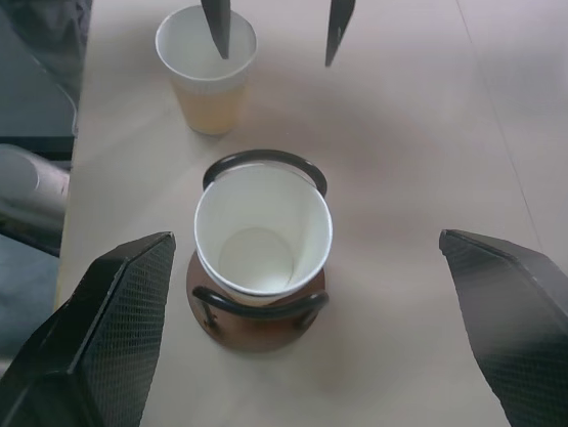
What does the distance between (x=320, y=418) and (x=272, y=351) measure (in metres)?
0.055

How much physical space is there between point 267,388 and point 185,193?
0.164 metres

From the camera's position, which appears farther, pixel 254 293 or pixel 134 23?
pixel 134 23

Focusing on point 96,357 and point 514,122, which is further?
point 514,122

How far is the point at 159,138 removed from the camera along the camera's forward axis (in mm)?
348

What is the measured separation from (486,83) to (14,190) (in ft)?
1.700

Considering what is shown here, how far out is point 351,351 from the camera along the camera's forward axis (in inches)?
11.85

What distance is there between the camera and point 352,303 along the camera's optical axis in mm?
313

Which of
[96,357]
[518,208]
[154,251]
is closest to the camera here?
[96,357]

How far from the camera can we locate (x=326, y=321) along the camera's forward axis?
30.7 cm

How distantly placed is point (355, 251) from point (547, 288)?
0.263m

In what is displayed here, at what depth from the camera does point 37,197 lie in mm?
450

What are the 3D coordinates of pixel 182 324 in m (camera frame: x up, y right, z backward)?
(-0.081, -0.074, -0.294)

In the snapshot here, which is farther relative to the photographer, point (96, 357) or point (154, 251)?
point (154, 251)

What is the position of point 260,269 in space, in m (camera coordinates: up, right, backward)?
(-0.044, -0.018, -0.313)

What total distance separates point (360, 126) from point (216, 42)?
160 millimetres

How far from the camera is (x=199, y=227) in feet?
0.738

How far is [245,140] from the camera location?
35.8 cm

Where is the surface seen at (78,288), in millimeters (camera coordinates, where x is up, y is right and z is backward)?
(-13, -35, -68)

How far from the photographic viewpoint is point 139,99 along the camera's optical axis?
35.8cm

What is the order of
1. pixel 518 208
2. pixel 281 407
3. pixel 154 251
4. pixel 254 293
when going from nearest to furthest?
1. pixel 154 251
2. pixel 254 293
3. pixel 281 407
4. pixel 518 208

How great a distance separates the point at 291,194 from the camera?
248mm

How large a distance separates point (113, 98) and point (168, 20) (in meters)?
0.104
